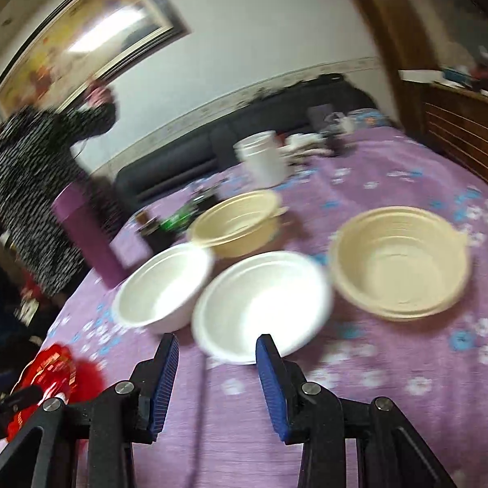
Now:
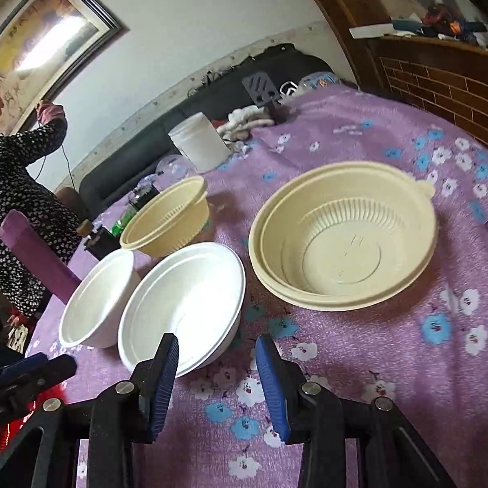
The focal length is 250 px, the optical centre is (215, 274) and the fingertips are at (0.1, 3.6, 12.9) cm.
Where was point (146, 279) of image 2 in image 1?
[227, 275]
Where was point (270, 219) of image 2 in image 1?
[347, 241]
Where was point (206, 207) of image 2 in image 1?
[276, 221]
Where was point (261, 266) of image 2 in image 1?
[344, 278]
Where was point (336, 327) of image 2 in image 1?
[389, 333]
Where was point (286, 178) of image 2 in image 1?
[349, 209]
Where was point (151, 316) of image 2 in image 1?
[228, 309]
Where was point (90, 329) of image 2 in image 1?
[157, 312]
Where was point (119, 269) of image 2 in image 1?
[185, 262]
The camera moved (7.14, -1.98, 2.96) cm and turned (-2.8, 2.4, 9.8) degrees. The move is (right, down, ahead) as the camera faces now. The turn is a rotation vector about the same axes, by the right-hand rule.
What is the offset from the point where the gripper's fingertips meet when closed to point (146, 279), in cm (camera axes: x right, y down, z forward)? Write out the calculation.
Same point in image 1: (227, 275)
Lens distortion: small
Corrected for the turn = (227, 275) rotated by (2.8, -2.4, -9.8) degrees = (216, 262)
Disparity in x = 216 − 146 = 70 px
Pixels from centre = 216 − 215 = 1 px
Depth = (focal length × move right − pixels from centre × move ahead) / disparity = (250 × 7.14 − 1 × 2.96) / 70 = (1785 − 2.96) / 70 = 1782.04 / 70 = 25.5 cm
Right of the camera ≈ -7.2 cm
Down from the camera ≈ 0.5 cm
Offset = (right, down, depth) − fingertips = (-7.2, 0.5, 25.5) − (0.1, 3.6, 12.9) = (-7.3, -3.1, 12.6) cm
Is that point where the fingertips would close? no
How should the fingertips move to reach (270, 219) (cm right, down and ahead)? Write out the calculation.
Same point in image 1: (347, 241)
Lens distortion: too large to triangulate
Estimated depth ≈ 21.0 cm
Right of the camera ≈ 4.8 cm
Down from the camera ≈ -4.8 cm
Offset = (right, down, depth) − fingertips = (4.8, -4.8, 21.0) − (0.1, 3.6, 12.9) = (4.7, -8.4, 8.1) cm
Is that point where the fingertips would close? no
